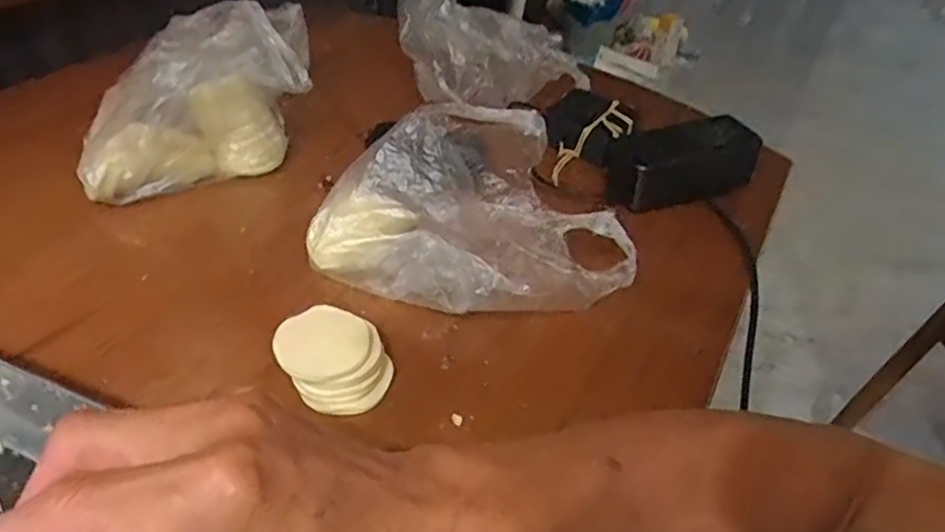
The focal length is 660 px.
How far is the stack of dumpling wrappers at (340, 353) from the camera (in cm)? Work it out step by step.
Endpoints: (277, 362), (393, 362)
Actual size ~ 7.1 cm
Size in pixels = 393 - 277 = 116 px
Distance from the camera = focal length * actual size / size in pixels = 660 * 7.1 / 116 = 40.4 cm
